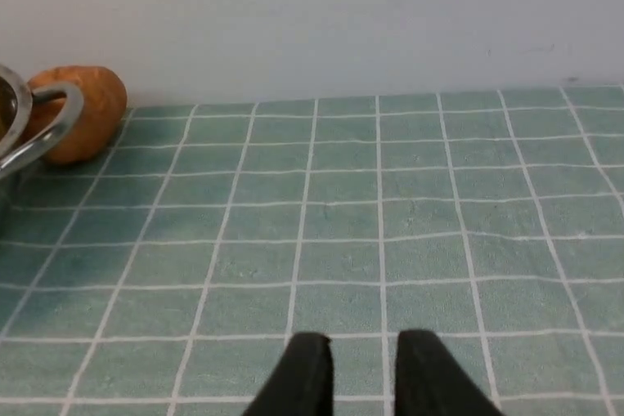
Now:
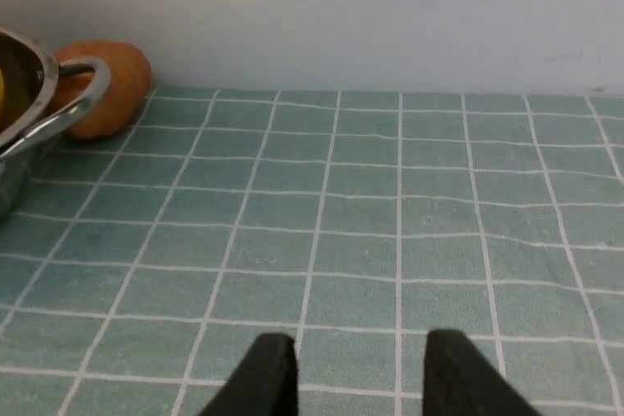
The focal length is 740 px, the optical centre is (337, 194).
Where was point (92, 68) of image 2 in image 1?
[64, 93]
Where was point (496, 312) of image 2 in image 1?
[480, 309]
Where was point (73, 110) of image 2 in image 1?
[47, 137]
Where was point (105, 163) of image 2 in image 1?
[86, 186]
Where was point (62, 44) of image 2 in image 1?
[35, 72]
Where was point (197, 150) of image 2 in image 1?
[177, 168]
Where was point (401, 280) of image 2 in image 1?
[386, 284]
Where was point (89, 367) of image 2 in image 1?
[77, 392]
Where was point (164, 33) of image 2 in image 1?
[138, 53]
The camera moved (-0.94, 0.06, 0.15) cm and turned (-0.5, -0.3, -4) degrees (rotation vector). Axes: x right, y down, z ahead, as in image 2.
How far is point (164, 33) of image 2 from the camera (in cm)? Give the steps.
Same point in image 1: (138, 53)
Lens distortion: small
Corrected for the turn = (138, 53) rotated by (0.5, 0.3, 4) degrees = (152, 33)
Disparity in x = 152 - 164 = -12 px
Pixels from centre = 152 - 337 = -185 px
Depth = (focal length * move right - pixels from centre * move ahead) / disparity = (740 * (-0.94) - (-185) * 0.15) / (-12) = (-695.6 - (-27.75)) / (-12) = -667.85 / (-12) = 55.7 cm
